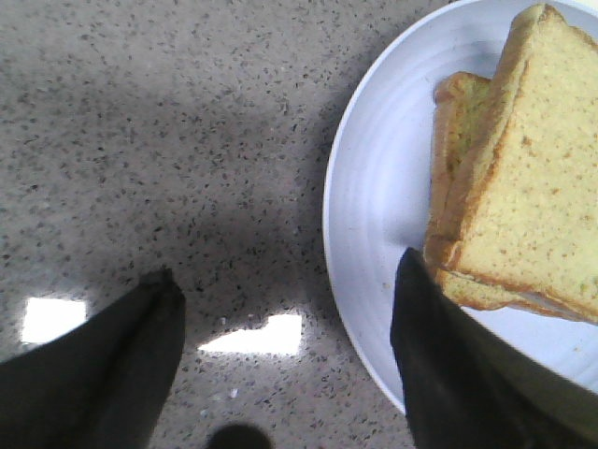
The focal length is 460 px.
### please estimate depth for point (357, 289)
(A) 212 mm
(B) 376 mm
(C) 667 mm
A

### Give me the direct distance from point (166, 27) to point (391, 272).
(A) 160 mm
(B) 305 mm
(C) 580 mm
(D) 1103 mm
A

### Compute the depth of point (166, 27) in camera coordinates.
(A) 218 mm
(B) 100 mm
A

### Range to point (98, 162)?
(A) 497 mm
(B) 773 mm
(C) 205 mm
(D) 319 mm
C

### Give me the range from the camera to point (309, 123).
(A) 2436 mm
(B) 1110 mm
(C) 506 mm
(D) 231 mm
D

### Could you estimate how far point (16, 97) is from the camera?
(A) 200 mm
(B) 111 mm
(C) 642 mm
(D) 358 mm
A

